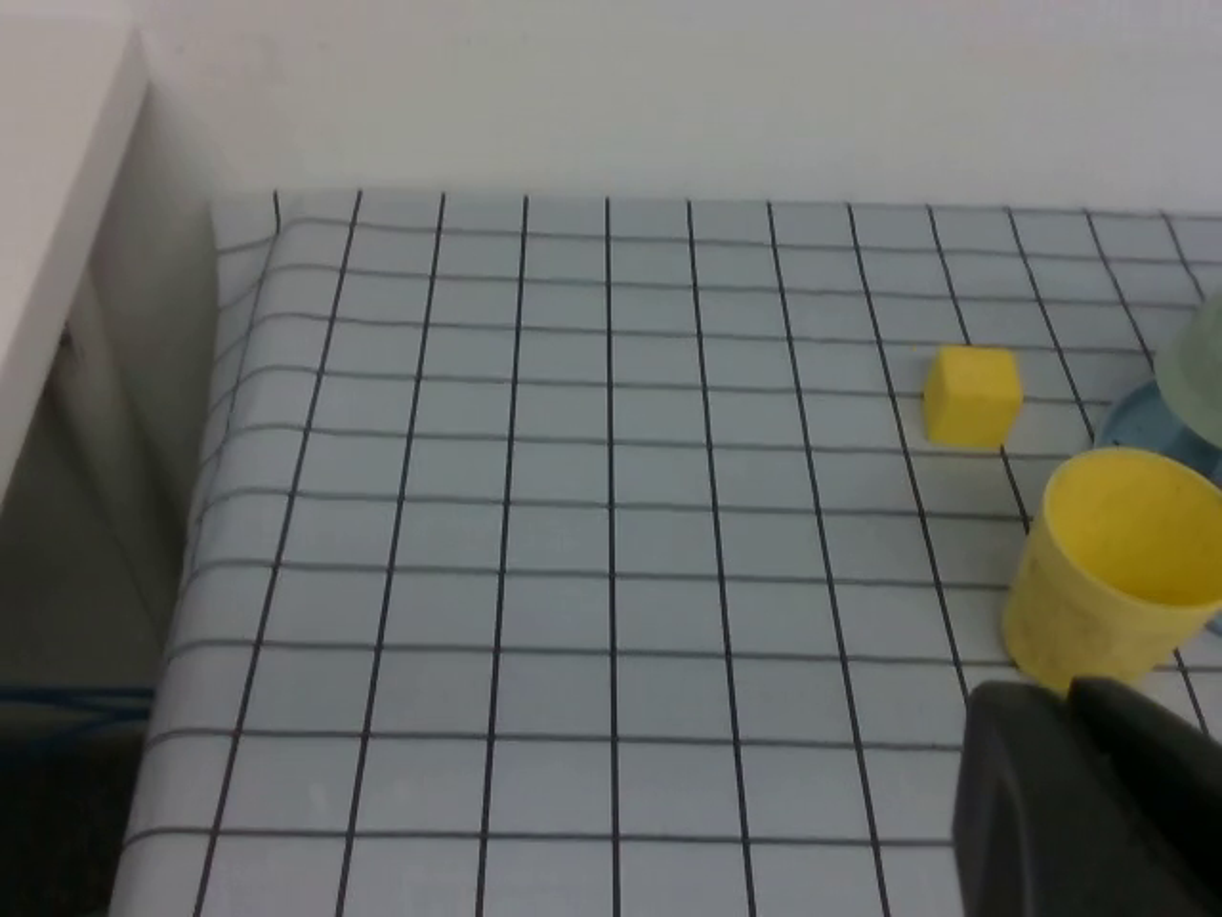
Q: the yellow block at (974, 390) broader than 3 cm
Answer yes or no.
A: Yes.
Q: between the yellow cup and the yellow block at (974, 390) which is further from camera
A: The yellow block.
